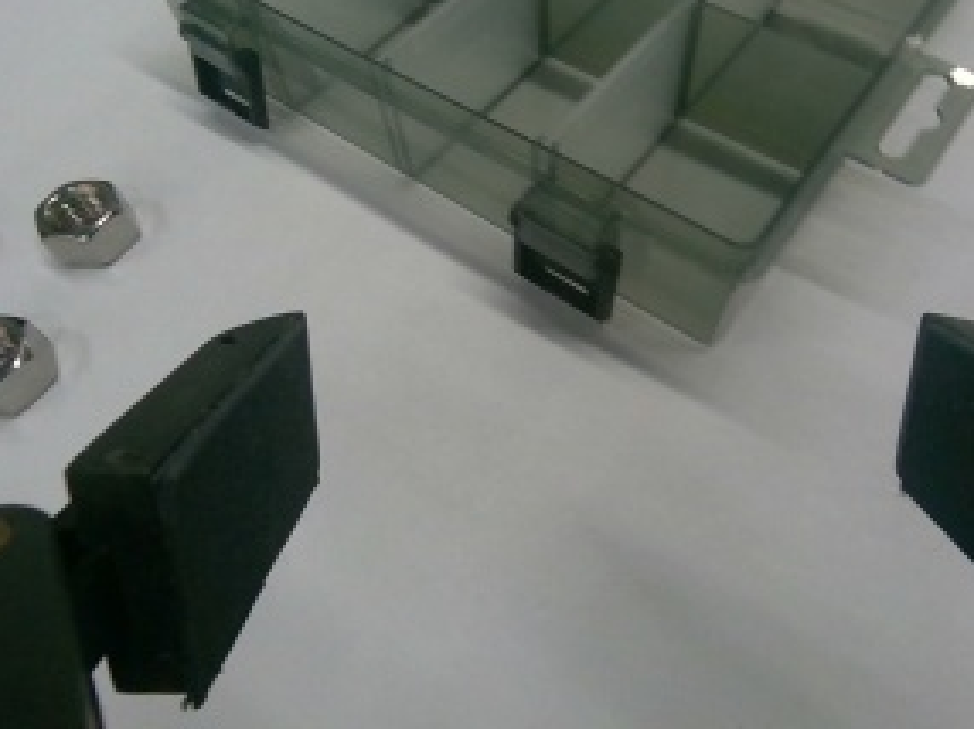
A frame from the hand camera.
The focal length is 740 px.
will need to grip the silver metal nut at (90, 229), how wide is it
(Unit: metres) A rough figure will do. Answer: 0.02 m
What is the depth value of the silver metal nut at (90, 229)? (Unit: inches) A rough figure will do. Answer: 7 in
